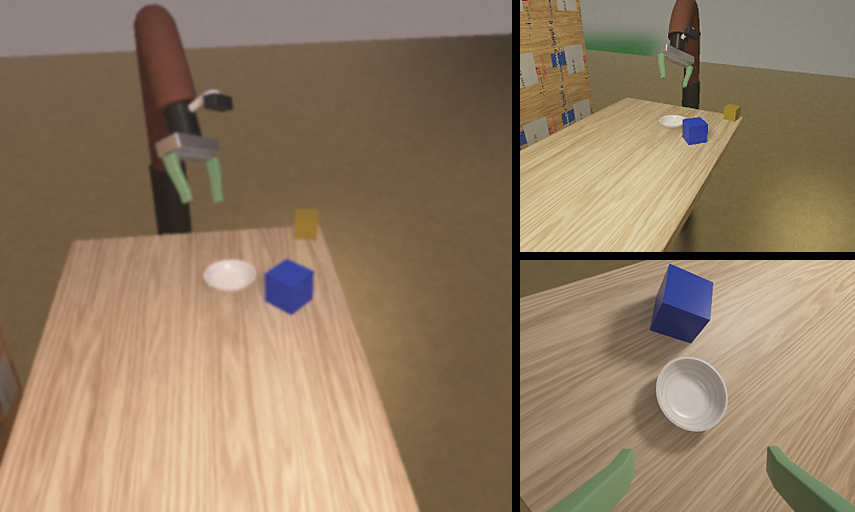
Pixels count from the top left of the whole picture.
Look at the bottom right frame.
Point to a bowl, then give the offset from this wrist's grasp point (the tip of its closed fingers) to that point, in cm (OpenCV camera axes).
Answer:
[692,394], offset (-0.2, -3.7, 15.2)

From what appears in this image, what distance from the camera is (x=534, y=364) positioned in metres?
0.253

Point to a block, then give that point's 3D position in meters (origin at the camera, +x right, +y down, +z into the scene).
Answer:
(682, 304), at (-0.006, -0.092, 0.274)

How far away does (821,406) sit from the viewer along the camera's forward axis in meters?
0.394

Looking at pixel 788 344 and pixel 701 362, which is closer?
pixel 701 362

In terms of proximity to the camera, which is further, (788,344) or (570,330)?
(788,344)

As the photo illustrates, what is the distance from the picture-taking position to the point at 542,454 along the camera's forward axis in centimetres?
23.0

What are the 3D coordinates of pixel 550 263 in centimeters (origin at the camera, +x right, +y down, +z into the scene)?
(-59.5, -53.0, 108.0)

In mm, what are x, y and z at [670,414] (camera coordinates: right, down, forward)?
(-19, 33, 276)

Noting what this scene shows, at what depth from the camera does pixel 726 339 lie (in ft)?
1.190

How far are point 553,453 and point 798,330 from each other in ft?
1.388

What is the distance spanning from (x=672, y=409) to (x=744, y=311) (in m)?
0.219

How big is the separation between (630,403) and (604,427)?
0.037 m

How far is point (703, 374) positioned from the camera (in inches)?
12.31

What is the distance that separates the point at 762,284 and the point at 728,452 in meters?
0.315

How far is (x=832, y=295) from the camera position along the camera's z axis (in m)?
0.526

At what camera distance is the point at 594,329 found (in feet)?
0.948

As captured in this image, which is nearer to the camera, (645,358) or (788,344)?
(645,358)

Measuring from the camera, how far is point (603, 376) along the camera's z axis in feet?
0.901
